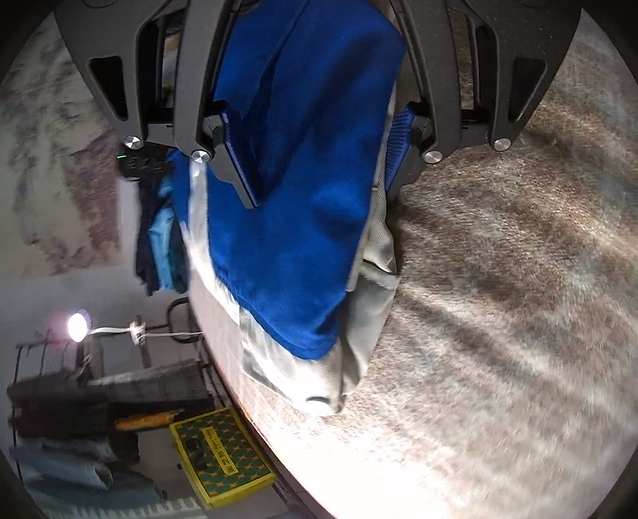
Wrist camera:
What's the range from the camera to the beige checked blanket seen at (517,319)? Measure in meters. 0.078
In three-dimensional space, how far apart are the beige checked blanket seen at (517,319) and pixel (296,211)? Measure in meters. 0.109
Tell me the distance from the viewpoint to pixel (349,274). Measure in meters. 0.096
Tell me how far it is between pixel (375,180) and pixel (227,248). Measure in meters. 0.100
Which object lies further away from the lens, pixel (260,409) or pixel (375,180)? pixel (260,409)
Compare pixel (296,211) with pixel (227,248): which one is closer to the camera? pixel (296,211)
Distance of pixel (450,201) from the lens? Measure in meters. 0.099
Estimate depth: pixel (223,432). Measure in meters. 0.706
